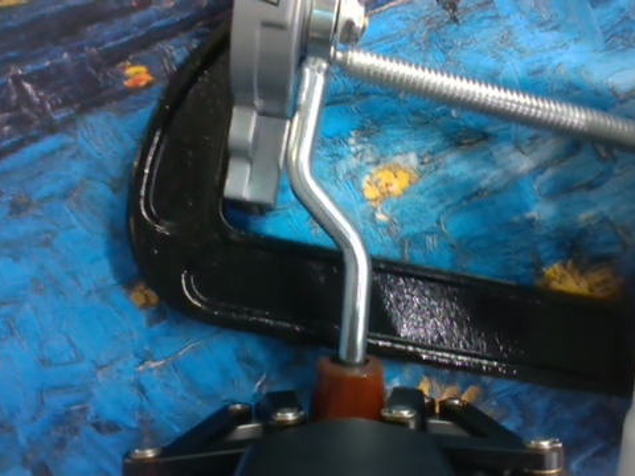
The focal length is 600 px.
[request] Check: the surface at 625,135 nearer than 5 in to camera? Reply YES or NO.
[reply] NO
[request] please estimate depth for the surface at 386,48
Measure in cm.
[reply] Close to 28.2 cm.
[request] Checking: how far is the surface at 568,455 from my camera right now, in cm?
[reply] 28.0 cm or so.
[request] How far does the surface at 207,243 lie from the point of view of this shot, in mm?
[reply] Around 261 mm.
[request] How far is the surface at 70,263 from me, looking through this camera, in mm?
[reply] About 272 mm.
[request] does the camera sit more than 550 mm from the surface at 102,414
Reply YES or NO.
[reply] NO
